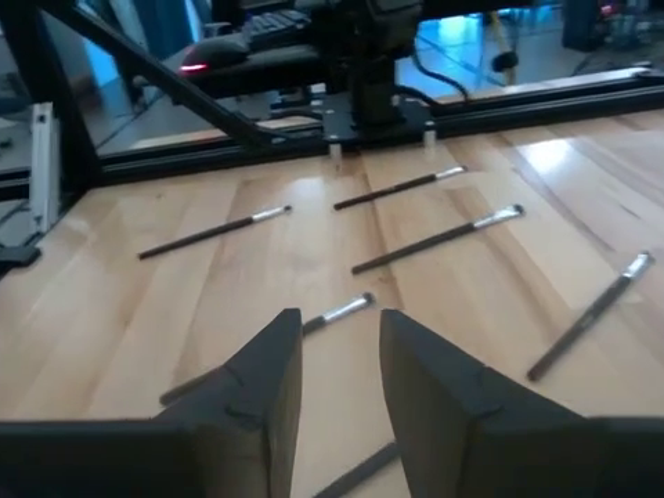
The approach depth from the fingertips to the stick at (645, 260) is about 6 in.
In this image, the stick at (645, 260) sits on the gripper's right.
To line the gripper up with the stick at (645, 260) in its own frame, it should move 8 in right and 2 in down.
